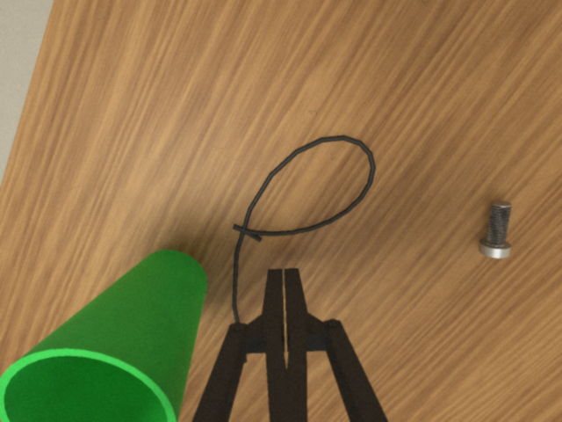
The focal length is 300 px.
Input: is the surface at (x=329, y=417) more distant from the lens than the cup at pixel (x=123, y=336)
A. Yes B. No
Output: A.
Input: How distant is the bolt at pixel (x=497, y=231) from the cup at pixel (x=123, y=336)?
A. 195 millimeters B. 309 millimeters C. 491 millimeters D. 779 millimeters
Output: A.
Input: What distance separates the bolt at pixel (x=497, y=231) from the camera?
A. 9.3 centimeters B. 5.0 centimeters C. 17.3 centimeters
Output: C.
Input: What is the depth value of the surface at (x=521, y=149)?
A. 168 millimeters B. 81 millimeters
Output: A.
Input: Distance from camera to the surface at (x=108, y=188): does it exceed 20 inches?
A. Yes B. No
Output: B.
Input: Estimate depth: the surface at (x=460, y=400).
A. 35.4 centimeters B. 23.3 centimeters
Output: B.
